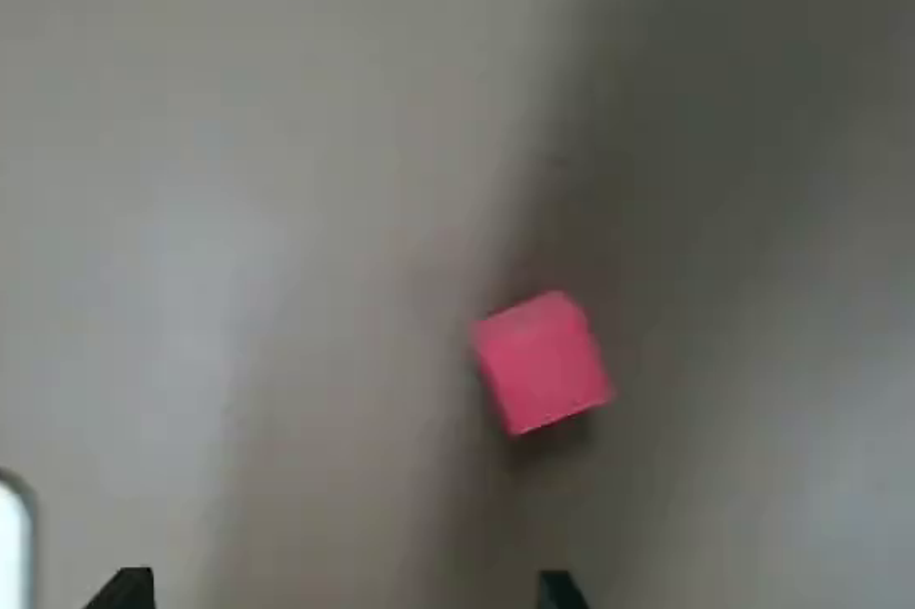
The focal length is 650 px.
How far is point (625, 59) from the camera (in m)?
0.370
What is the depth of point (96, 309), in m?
0.433
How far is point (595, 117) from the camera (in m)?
0.380
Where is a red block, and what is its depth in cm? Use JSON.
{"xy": [538, 352], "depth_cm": 36.5}
